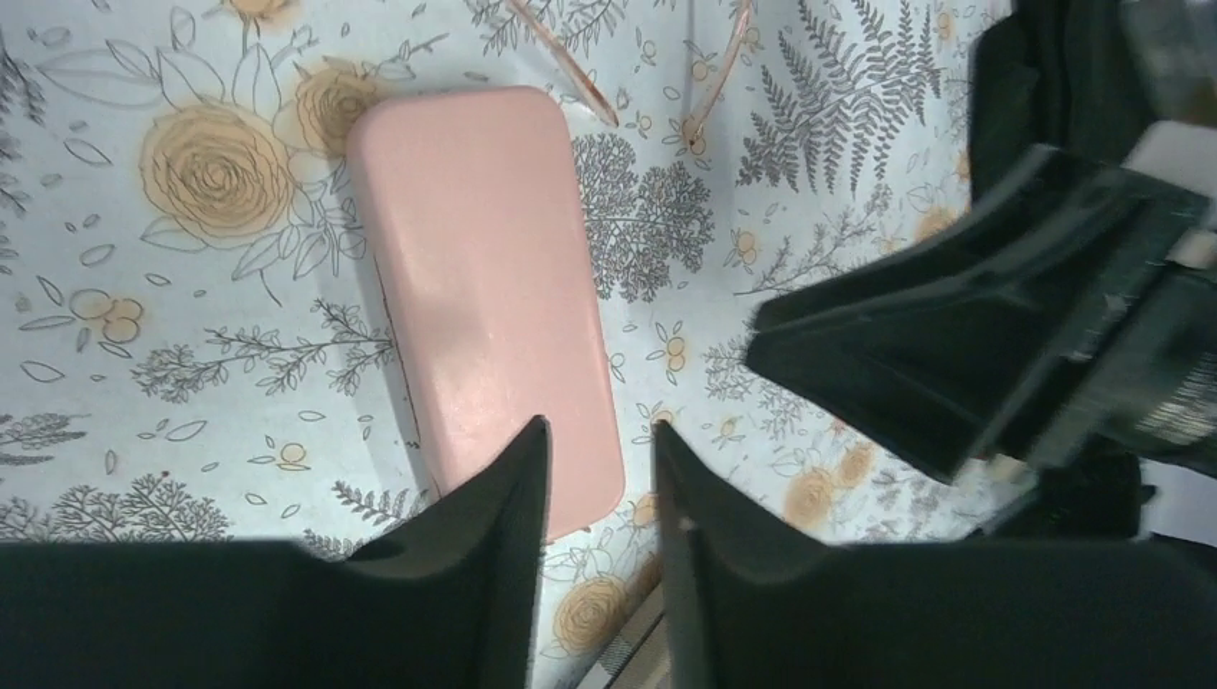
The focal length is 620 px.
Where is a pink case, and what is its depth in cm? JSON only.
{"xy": [462, 158], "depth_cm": 19.2}
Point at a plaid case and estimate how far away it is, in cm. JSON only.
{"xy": [623, 663], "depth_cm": 28.5}
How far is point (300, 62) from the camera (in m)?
0.19
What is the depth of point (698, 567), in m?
0.07
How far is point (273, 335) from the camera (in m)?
0.20
